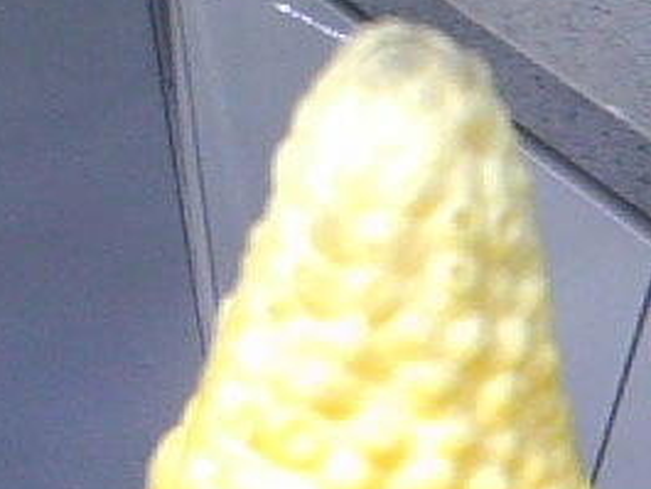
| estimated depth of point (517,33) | 56.2cm |
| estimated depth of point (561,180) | 58.5cm |
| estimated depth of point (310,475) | 8.5cm |
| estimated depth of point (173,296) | 103.8cm |
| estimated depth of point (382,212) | 8.2cm |
